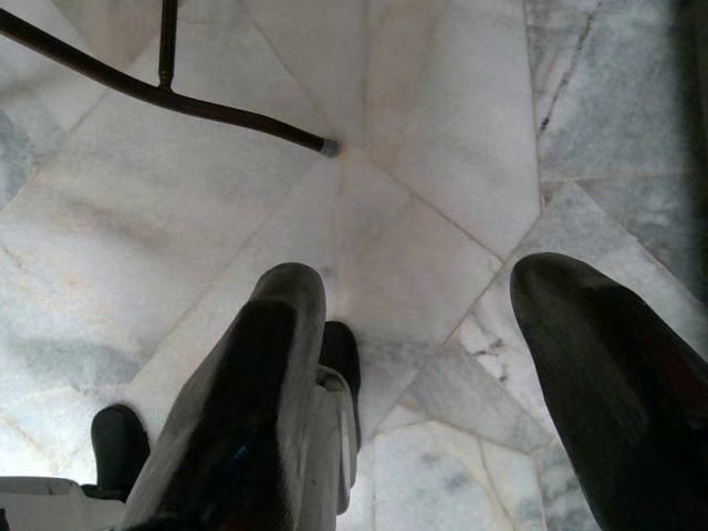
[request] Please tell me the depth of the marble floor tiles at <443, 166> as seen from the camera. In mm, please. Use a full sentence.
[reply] Along the camera's viewing axis, the marble floor tiles at <443, 166> is 658 millimetres out.
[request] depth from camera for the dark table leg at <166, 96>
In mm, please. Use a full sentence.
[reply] The distance from the camera to the dark table leg at <166, 96> is 521 millimetres.
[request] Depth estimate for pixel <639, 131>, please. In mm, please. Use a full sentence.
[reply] From the viewpoint of this photo, pixel <639, 131> is 667 millimetres away.
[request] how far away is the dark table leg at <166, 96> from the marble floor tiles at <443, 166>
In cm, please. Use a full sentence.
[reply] The real-world distance between the marble floor tiles at <443, 166> and the dark table leg at <166, 96> is approximately 38.1 centimetres.
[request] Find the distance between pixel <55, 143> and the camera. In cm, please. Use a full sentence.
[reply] The z-distance from the camera to pixel <55, 143> is 67.1 centimetres.
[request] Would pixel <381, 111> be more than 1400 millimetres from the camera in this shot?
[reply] no
